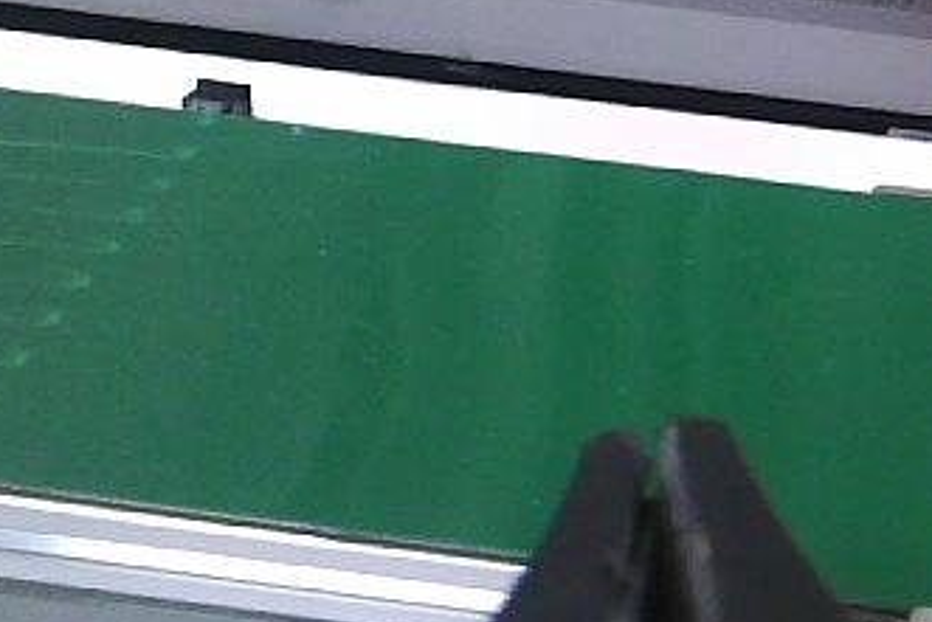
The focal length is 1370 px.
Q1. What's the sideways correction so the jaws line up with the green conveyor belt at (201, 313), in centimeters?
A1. 10.1 cm to the left

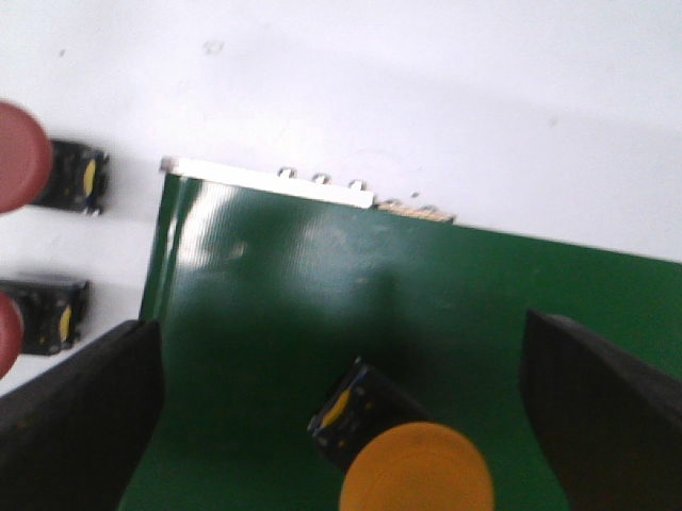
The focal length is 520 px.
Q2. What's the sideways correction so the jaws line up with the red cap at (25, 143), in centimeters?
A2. 10.6 cm to the left

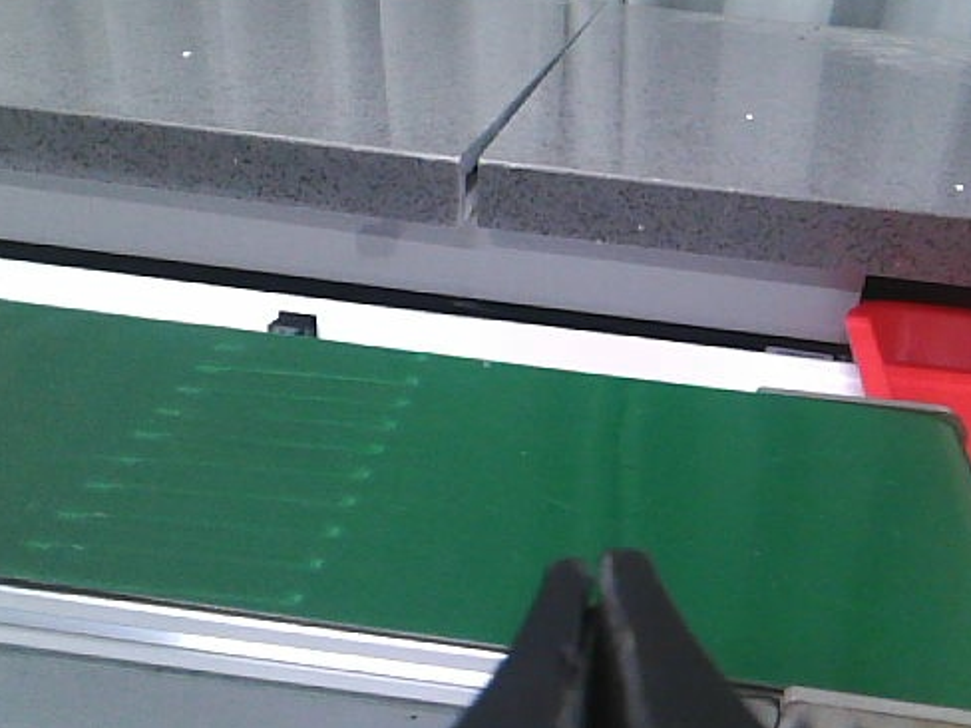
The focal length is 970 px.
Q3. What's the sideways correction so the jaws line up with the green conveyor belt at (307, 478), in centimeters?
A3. 9.2 cm to the left

